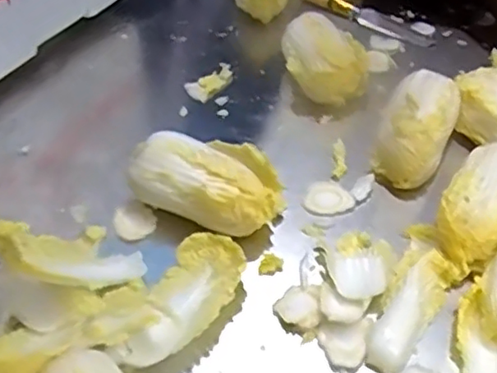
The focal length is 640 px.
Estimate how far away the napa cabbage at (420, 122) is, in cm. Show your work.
Edge pixels: (438, 72), (390, 187)
Real span ≈ 13.3 cm
Span in the image = sqrt((438 - 390)^2 + (187 - 72)^2) = 125 px
Depth = focal length * real span / span in the image = 640 * 13.3 / 125 = 68.1 cm
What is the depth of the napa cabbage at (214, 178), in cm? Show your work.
Edge pixels: (127, 171), (283, 197)
Real span ≈ 15.2 cm
Span in the image = sqrt((283 - 127)^2 + (197 - 171)^2) = 158 px
Depth = focal length * real span / span in the image = 640 * 15.2 / 158 = 61.6 cm
